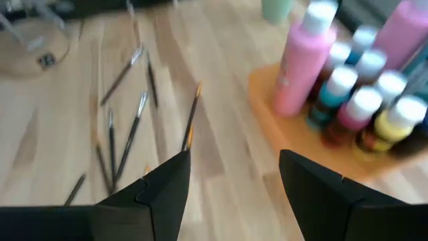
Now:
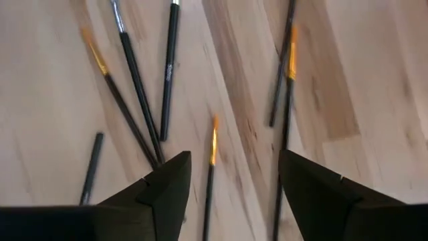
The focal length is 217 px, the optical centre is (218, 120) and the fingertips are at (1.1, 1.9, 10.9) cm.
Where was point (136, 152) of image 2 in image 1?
[101, 186]
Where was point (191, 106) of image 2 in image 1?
[136, 161]
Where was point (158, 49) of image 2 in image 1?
[126, 134]
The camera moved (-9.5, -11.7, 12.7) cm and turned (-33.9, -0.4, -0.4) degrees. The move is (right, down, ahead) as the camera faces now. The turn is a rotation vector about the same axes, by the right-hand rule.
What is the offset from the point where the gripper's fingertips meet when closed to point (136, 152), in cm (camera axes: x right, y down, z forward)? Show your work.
In image 1: (101, 186)
Lens distortion: small
Corrected for the turn = (101, 186) rotated by (33.9, 0.4, 0.4) degrees = (103, 53)
Parallax in y = 53 - 152 = -99 px
Pixels from centre = 53 - 120 = -67 px
Depth = (focal length × move down - pixels from centre × move ahead) / parallax = (217 × (-11.7) - (-67) × 12.7) / (-99) = (-2538.9 - (-850.9)) / (-99) = -1688 / (-99) = 17.1 cm
Right of the camera = (x - centre x) × depth / focal length = (136 - 218) × 17.1 / 217 = -6.5 cm
Down from the camera = (y - centre y) × depth / focal length = (152 - 120) × 17.1 / 217 = 2.5 cm
Offset = (right, down, depth) - fingertips = (-6.5, 2.5, 17.1) - (1.1, 1.9, 10.9) = (-7.6, 0.6, 6.2) cm
Would closing now pinch that exact spot? no
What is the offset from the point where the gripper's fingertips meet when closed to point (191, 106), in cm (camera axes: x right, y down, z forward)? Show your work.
In image 1: (136, 161)
Lens distortion: small
Corrected for the turn = (136, 161) rotated by (33.9, 0.4, 0.4) degrees = (132, 26)
Parallax in y = 26 - 106 = -80 px
Pixels from centre = 26 - 120 = -94 px
Depth = (focal length × move down - pixels from centre × move ahead) / parallax = (217 × (-11.7) - (-94) × 12.7) / (-80) = (-2538.9 - (-1193.8)) / (-80) = -1345.1 / (-80) = 16.8 cm
Right of the camera = (x - centre x) × depth / focal length = (191 - 218) × 16.8 / 217 = -2.1 cm
Down from the camera = (y - centre y) × depth / focal length = (106 - 120) × 16.8 / 217 = -1.1 cm
Offset = (right, down, depth) - fingertips = (-2.1, -1.1, 16.8) - (1.1, 1.9, 10.9) = (-3.2, -3.0, 5.9) cm
Would closing now pinch that exact spot? no
